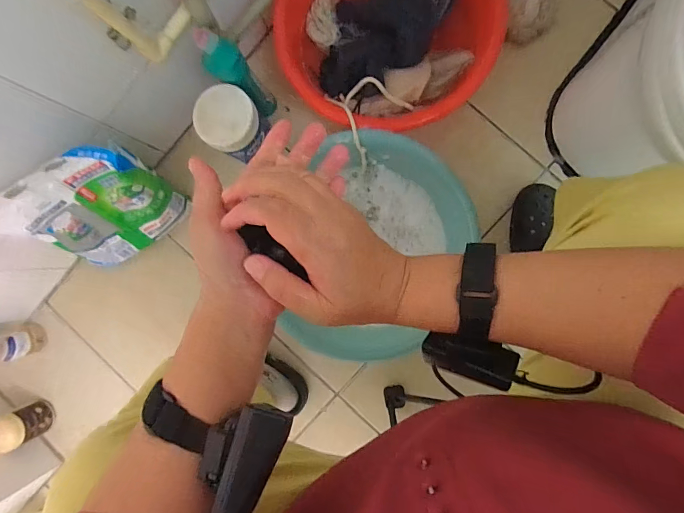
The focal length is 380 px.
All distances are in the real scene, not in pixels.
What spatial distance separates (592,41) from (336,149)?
679mm

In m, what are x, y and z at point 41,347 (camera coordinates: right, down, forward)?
(-0.703, 0.213, 0.884)

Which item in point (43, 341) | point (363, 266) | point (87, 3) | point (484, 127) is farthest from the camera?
point (43, 341)

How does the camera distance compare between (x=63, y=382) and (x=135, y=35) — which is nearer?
(x=135, y=35)

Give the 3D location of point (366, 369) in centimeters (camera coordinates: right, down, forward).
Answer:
(5.0, 23.5, 78.4)

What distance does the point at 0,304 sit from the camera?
81.3 cm

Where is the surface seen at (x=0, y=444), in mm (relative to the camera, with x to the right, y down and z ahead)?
(-690, 380, 765)

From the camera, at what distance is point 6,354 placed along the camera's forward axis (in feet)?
2.561

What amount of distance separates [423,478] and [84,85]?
0.670 metres

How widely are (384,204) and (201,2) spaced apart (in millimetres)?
431

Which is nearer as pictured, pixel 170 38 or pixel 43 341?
pixel 170 38

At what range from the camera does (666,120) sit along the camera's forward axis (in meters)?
0.350

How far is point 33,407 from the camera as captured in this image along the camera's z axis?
2.729ft

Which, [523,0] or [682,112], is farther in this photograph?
[523,0]

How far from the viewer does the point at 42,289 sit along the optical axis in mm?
877

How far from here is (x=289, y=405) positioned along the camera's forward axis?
72.0cm

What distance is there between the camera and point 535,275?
24.5 centimetres

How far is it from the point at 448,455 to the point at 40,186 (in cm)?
68.6

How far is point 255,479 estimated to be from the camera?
0.806ft

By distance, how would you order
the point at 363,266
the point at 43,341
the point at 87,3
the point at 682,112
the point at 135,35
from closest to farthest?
1. the point at 363,266
2. the point at 682,112
3. the point at 87,3
4. the point at 135,35
5. the point at 43,341

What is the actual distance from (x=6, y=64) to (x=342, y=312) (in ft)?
1.778

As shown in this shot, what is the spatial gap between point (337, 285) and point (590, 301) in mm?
156

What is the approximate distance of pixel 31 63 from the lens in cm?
49.5
